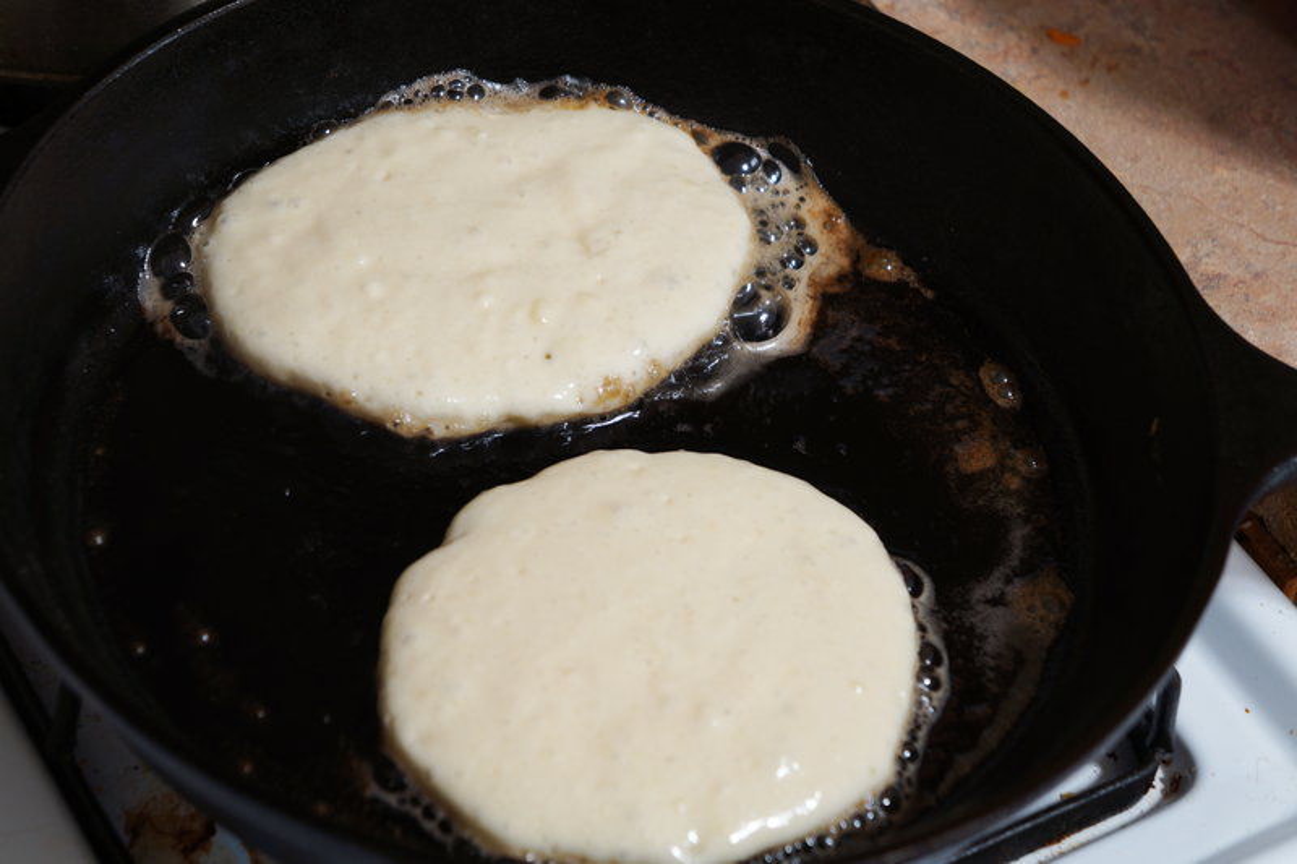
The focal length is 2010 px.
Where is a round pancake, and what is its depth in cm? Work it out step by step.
Position in the image: (480, 263)
Endpoints: (208, 282), (748, 243)
Size in pixels = √((748 - 208)² + (282 - 243)²) = 541 px
Physical size ≈ 12.5 cm
Depth = focal length × physical size / size in pixels = 2010 × 12.5 / 541 = 46.4 cm
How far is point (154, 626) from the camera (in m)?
0.411
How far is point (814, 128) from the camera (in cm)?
50.0
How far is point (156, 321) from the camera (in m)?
0.461
